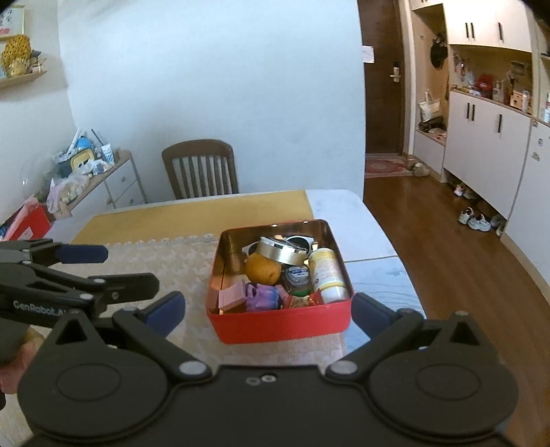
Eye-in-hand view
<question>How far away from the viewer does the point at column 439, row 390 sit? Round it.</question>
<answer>4 cm</answer>
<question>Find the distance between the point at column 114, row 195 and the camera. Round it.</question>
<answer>107 cm</answer>
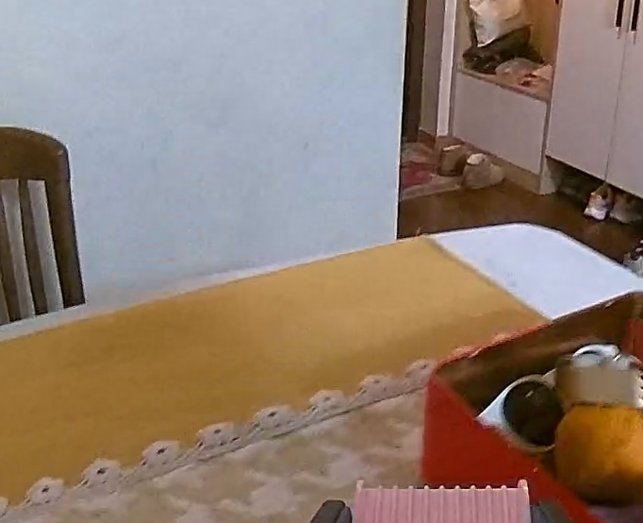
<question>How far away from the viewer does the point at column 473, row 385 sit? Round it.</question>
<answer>36 cm</answer>
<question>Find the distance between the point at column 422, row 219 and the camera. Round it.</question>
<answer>260 cm</answer>
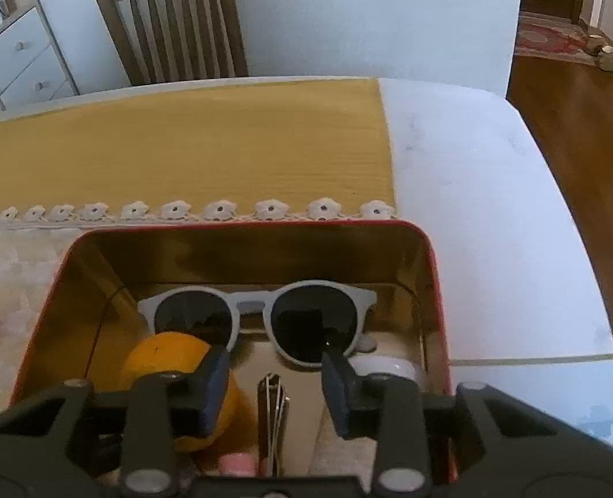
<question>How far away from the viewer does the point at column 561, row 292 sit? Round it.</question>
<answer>23 cm</answer>
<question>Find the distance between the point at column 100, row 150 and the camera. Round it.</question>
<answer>36 cm</answer>
